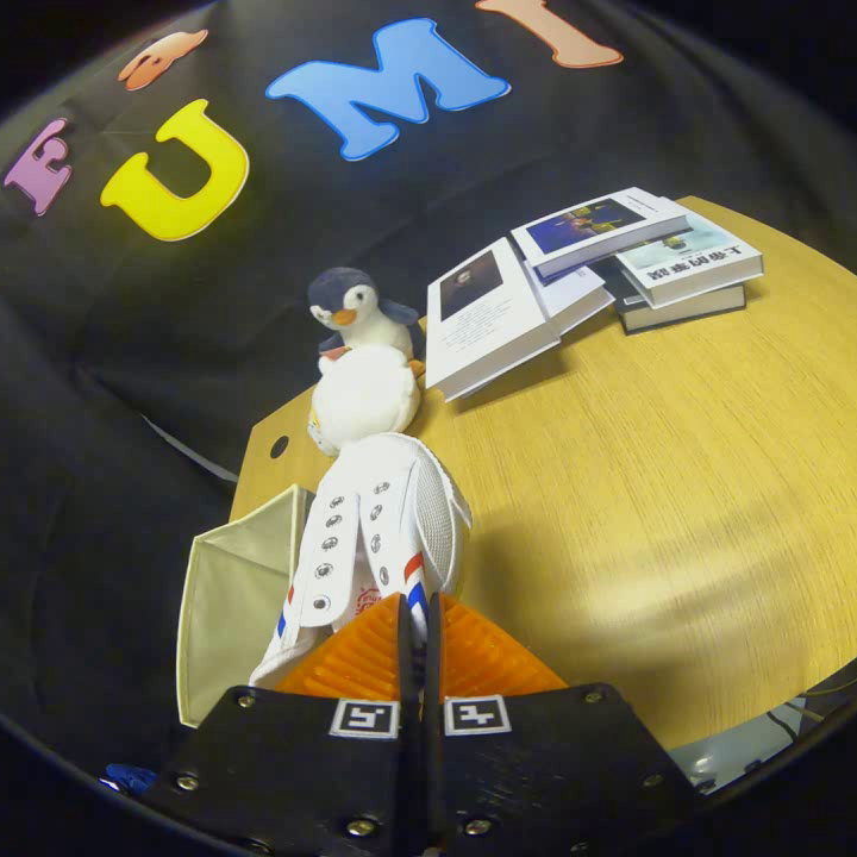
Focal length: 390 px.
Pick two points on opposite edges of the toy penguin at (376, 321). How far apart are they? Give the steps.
Real size: about 14.4 cm
Edges: (319, 321), (417, 321)
Apparent size = 417 - 319 = 98 px
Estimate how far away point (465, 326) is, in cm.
46.8
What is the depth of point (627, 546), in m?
0.289
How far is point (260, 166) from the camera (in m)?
0.487
